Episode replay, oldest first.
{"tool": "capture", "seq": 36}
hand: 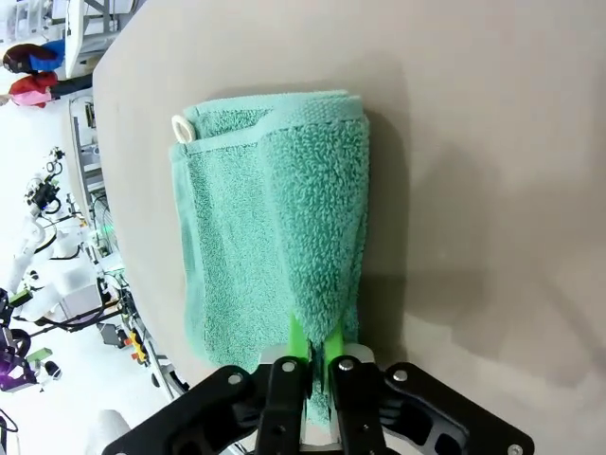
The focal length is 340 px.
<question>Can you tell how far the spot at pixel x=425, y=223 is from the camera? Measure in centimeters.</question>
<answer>The estimated depth of the spot at pixel x=425, y=223 from the camera is 12.8 cm.</answer>
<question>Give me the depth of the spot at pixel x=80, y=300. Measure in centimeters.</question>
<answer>Seen from the camera, the spot at pixel x=80, y=300 lies at a depth of 189.8 cm.</answer>
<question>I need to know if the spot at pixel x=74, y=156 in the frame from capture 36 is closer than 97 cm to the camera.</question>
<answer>No.</answer>
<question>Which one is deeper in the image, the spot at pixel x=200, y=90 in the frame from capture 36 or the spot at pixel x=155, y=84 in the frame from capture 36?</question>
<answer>Of the two, the spot at pixel x=155, y=84 in the frame from capture 36 and the spot at pixel x=200, y=90 in the frame from capture 36, the farther is the spot at pixel x=155, y=84 in the frame from capture 36.</answer>
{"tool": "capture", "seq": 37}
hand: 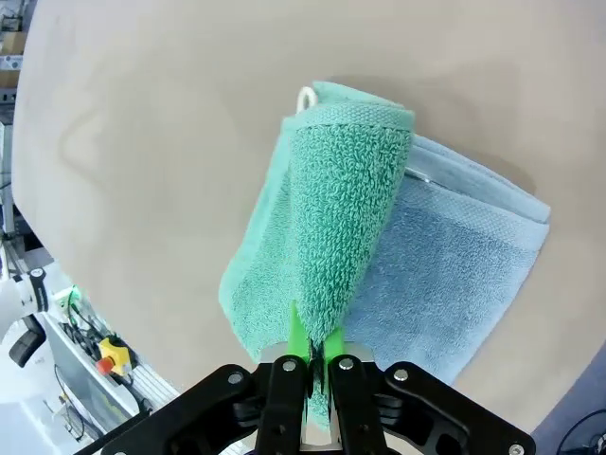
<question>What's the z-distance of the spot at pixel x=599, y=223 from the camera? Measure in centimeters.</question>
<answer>From the lens, the spot at pixel x=599, y=223 is about 18.1 cm away.</answer>
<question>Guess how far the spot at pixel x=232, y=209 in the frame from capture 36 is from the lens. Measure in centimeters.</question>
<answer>The image puts the spot at pixel x=232, y=209 in the frame from capture 36 at a depth of 18.7 cm.</answer>
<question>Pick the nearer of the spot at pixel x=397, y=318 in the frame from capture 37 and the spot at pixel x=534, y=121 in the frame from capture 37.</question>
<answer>Of the spot at pixel x=397, y=318 in the frame from capture 37 and the spot at pixel x=534, y=121 in the frame from capture 37, the lower depth value goes to the spot at pixel x=534, y=121 in the frame from capture 37.</answer>
